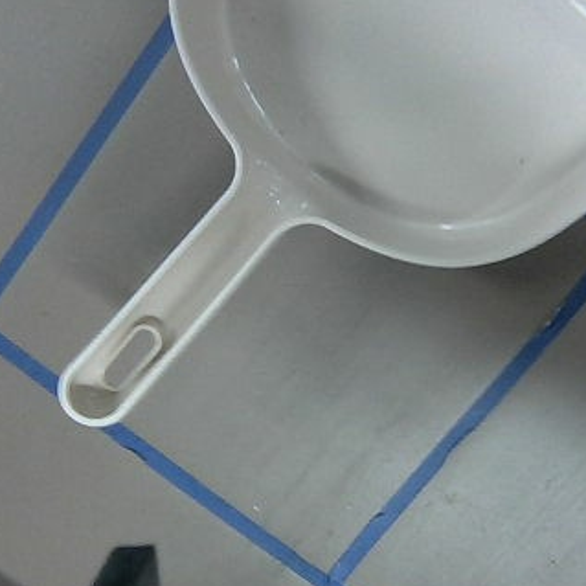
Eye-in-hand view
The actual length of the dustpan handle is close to 13.5 cm.
